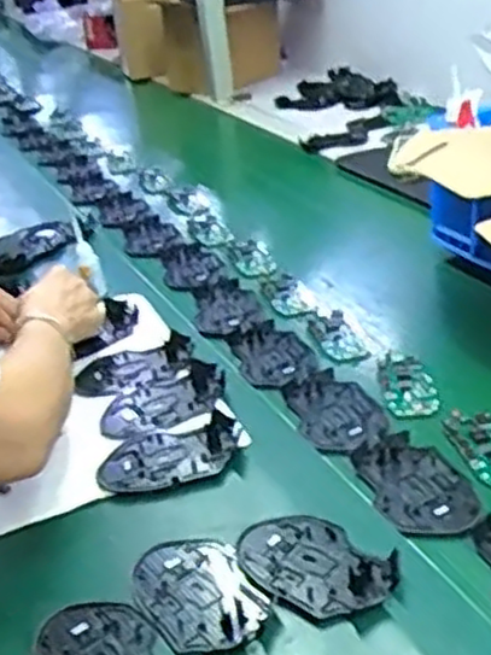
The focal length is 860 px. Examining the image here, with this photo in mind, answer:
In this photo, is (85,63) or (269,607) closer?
(269,607)

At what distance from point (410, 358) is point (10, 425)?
1.265 feet

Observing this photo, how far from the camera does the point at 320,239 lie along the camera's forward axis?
138.7 cm

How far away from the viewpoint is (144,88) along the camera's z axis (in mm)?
1823

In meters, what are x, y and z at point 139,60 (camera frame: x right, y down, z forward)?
(-0.215, -0.539, 1.796)

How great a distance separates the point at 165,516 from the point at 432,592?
208mm

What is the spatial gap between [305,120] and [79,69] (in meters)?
0.864

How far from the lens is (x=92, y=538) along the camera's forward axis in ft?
2.056

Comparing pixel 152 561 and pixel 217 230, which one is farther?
pixel 217 230

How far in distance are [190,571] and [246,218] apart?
1.073 metres

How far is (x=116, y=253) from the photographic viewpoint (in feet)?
3.416

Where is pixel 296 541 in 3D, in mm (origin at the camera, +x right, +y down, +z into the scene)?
(35, 149, 589)

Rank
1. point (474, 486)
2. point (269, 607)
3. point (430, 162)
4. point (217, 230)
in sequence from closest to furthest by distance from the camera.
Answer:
point (269, 607), point (474, 486), point (430, 162), point (217, 230)

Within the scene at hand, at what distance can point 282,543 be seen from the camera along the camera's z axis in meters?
0.587

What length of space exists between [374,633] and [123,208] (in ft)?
2.619

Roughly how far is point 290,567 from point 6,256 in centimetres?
63.7

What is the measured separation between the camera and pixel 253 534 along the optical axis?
1.969 feet

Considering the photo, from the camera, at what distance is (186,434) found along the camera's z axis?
0.710 meters

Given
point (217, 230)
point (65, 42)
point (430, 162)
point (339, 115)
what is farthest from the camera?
point (65, 42)

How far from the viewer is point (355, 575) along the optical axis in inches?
21.59

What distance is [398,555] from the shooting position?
55.0cm

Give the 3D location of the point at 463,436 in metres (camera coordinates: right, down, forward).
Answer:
(0.176, 0.088, 0.683)
